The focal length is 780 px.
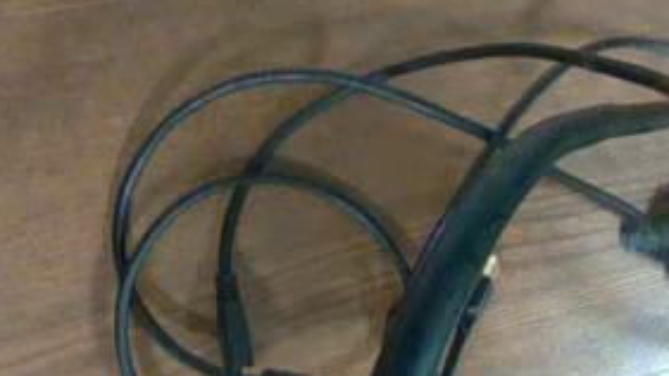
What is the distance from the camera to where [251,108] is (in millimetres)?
362

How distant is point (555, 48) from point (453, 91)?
0.199 ft

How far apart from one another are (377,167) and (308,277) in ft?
0.202

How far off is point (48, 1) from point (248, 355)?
18.0 cm

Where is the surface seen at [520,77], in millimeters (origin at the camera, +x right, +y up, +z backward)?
(94, 55, -388)

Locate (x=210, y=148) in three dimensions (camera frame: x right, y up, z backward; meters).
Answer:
(-0.056, 0.018, -0.357)

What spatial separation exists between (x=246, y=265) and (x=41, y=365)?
0.319ft

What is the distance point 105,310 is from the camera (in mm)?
342

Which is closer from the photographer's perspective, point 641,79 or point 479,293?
point 479,293

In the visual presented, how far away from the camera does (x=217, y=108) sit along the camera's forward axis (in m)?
0.360

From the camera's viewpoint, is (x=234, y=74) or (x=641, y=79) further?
(x=641, y=79)

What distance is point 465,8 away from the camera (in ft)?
1.267

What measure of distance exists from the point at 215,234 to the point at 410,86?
117 millimetres

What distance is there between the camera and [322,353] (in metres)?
0.358

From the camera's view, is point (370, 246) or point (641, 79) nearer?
point (370, 246)

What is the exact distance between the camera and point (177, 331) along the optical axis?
34.7 cm

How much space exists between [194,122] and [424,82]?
0.368 feet

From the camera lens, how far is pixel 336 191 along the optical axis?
0.366 m

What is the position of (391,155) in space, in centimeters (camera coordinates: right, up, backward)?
(2.8, 1.5, -37.2)

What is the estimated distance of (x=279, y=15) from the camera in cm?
36.9

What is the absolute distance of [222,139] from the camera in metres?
0.359
